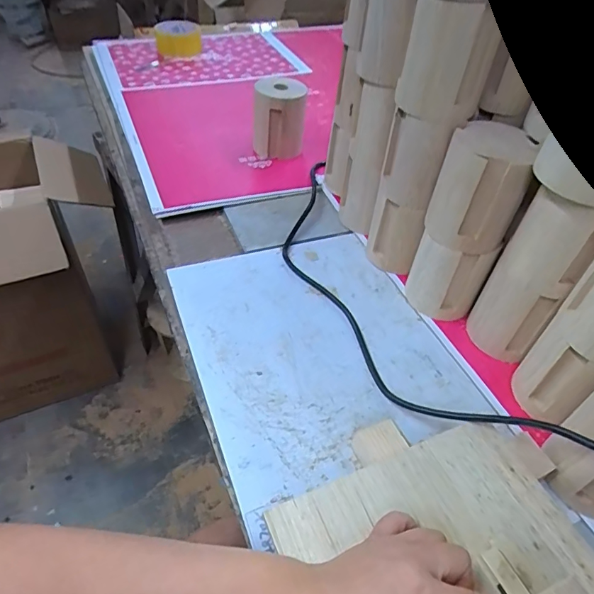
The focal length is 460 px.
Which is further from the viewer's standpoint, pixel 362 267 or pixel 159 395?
pixel 159 395

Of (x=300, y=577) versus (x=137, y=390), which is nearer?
(x=300, y=577)

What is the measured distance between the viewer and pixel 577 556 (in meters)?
0.330

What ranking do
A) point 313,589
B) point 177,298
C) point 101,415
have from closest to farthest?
1. point 313,589
2. point 177,298
3. point 101,415

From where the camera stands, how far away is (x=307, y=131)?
0.834m

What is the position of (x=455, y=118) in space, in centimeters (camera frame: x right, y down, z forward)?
(15.0, -17.0, 43.7)

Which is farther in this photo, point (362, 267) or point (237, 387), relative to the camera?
point (362, 267)

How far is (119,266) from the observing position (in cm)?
152.2

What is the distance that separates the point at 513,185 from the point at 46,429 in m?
1.170

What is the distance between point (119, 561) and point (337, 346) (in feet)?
0.965

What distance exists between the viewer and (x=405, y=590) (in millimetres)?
257

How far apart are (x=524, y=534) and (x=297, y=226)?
42.3cm

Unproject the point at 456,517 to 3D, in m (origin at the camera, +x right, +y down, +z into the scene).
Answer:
(0.119, 0.165, 0.342)

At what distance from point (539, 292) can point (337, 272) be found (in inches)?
9.15

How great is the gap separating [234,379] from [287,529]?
15.6 cm

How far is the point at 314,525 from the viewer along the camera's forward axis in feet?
1.085

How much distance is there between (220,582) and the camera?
0.830 feet

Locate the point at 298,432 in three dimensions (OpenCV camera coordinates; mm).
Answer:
(1, 122, 415)

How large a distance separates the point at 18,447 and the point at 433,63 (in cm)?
121.9

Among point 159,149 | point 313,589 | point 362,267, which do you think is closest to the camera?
point 313,589

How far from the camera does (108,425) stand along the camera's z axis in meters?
1.147

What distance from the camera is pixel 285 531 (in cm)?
32.8

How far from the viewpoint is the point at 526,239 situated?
1.365 ft
